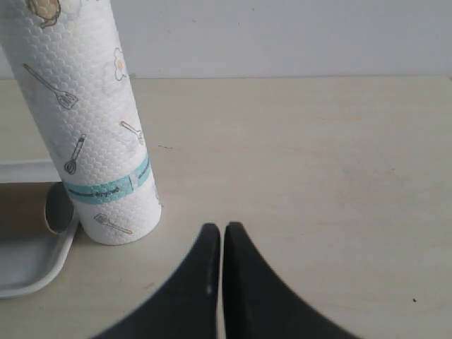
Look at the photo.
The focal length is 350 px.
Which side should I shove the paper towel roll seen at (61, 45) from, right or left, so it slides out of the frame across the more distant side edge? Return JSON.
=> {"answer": "left"}
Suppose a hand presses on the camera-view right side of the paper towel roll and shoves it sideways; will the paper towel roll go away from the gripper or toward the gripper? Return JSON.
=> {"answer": "away from the gripper"}
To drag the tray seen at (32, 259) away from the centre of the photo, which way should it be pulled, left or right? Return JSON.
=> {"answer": "left"}
